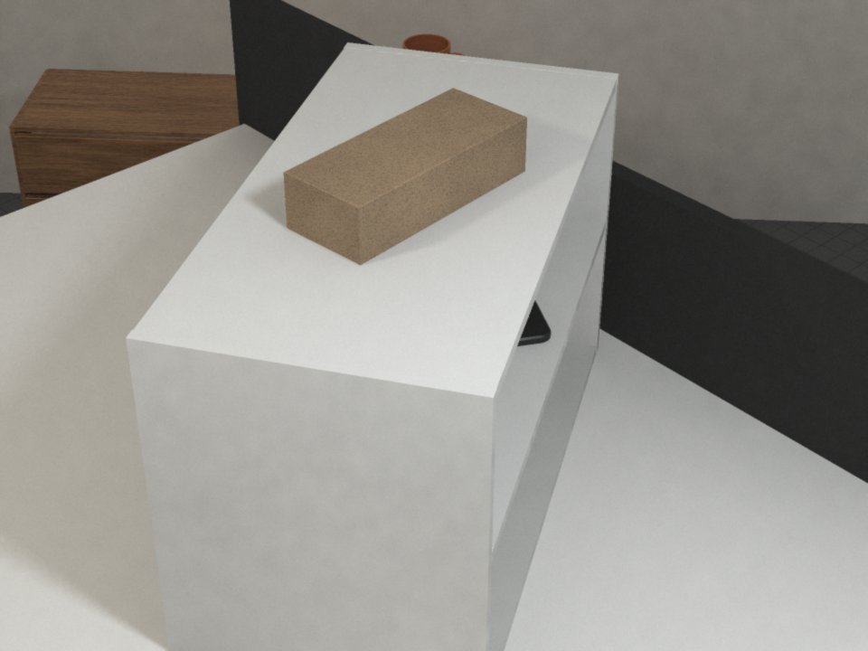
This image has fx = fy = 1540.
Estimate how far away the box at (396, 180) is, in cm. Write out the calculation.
Real span ≈ 20.2 cm
Edges: (294, 232), (525, 117)
Span in pixels = √((525 − 294)² + (232 − 117)²) = 258 px
Depth = focal length × real span / span in pixels = 1540 × 20.2 / 258 = 120.6 cm
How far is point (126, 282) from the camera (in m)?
1.63
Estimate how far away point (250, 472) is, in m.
1.07
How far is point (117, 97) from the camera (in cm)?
246.6
